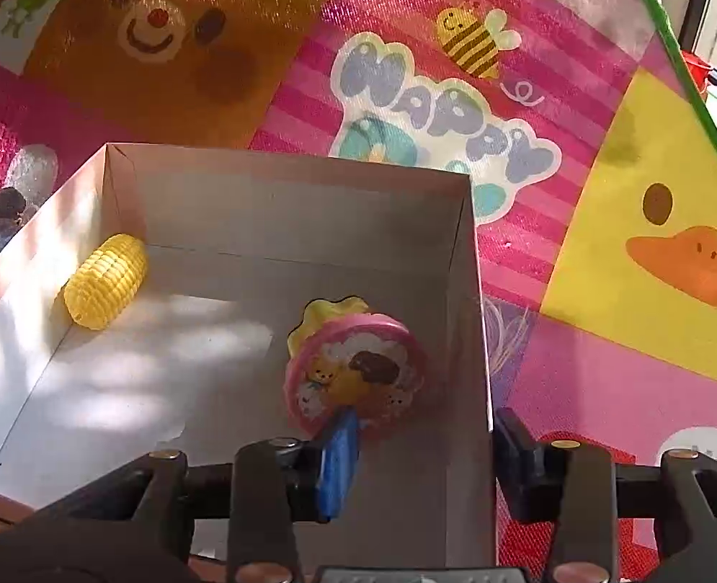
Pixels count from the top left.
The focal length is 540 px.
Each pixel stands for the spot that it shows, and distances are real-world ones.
distance between the point at (321, 41) and the point at (651, 42): 22 cm
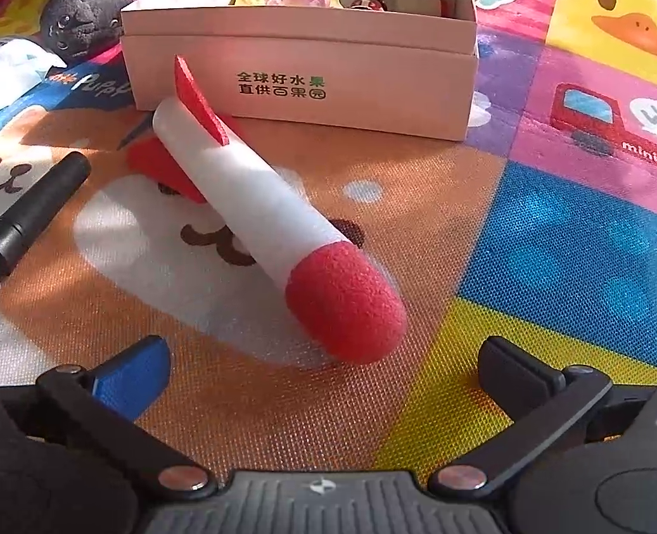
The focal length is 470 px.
distance between the point at (363, 40) and the point at (630, 248): 16 cm
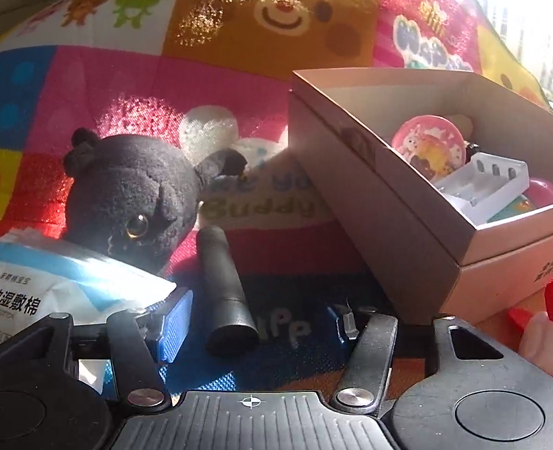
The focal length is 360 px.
distance between the point at (252, 433) and the point at (469, 362): 5 cm
